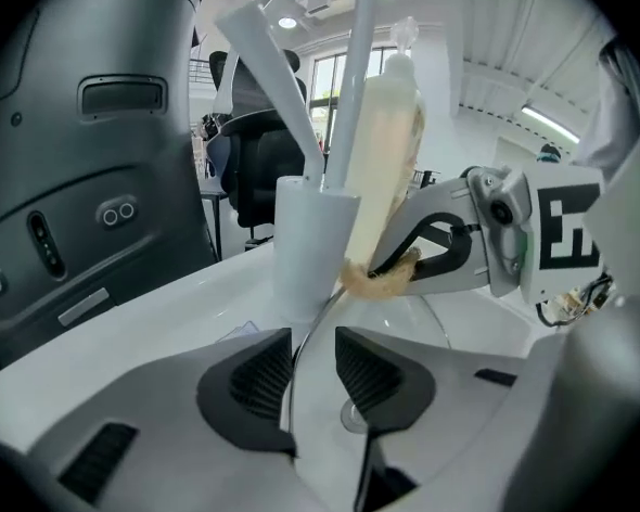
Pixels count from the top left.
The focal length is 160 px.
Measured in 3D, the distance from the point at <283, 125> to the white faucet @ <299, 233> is 12in.
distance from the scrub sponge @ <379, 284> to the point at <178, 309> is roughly 7in
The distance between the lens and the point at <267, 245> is 7in.
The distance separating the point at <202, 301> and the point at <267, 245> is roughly 4in.
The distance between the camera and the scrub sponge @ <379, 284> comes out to 5in.
